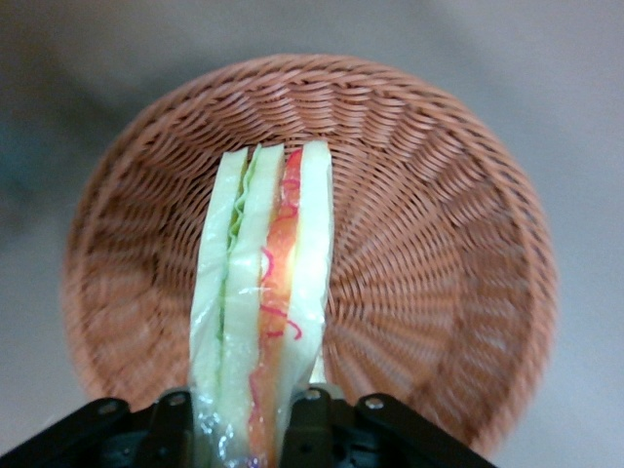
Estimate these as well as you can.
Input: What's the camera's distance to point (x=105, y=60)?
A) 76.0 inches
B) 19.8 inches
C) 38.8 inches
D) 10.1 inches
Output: D
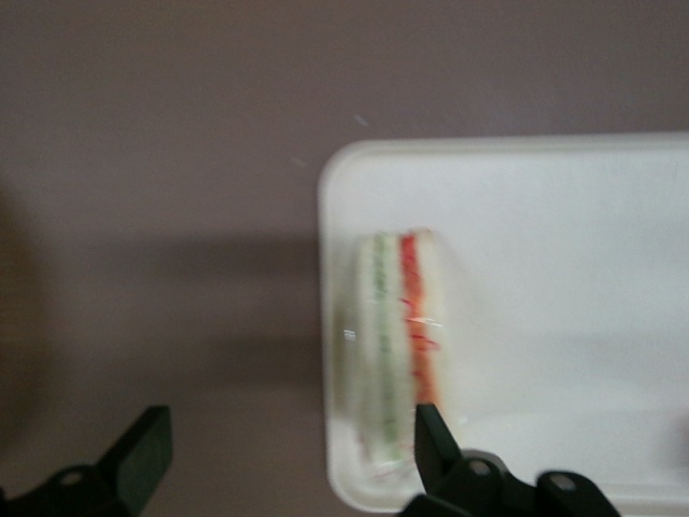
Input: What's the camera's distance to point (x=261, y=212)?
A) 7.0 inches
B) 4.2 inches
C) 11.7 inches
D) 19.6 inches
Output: C
